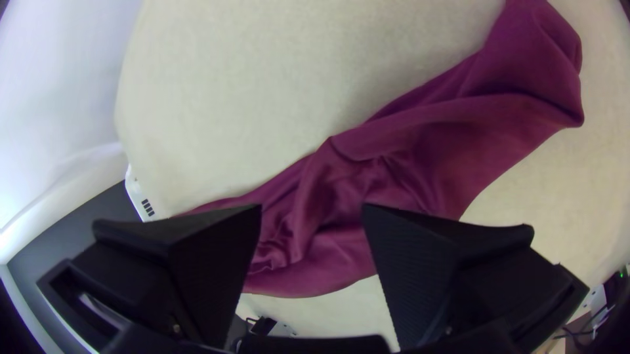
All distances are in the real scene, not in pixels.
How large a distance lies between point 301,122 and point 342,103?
3.6 centimetres

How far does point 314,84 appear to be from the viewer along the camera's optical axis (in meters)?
0.151

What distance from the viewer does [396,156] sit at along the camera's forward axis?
0.123 metres

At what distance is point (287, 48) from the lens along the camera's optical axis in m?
0.148

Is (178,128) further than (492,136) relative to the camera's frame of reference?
Yes

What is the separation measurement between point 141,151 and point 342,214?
46.3cm

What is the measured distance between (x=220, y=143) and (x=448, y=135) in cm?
20.8

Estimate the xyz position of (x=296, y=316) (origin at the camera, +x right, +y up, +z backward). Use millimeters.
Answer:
(-35, -313, -337)

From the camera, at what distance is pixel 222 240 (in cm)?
6.4

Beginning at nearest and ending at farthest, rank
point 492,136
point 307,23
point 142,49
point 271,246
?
point 492,136 < point 307,23 < point 271,246 < point 142,49

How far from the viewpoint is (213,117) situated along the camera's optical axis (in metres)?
0.214

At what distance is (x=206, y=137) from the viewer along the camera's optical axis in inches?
9.18

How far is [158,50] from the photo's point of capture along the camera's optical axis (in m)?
0.225

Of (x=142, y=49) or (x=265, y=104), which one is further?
(x=142, y=49)

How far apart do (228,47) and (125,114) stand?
423 millimetres

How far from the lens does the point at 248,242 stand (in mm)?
83

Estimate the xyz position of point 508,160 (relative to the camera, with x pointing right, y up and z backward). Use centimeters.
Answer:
(11.8, -0.7, -10.1)

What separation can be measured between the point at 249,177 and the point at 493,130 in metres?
0.210

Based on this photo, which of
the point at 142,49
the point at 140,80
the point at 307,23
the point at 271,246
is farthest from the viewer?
the point at 140,80

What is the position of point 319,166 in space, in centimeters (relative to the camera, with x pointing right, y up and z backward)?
(0.2, -1.0, -14.4)

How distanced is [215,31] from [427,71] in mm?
178

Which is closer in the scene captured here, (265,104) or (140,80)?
(265,104)

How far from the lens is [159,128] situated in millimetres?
291
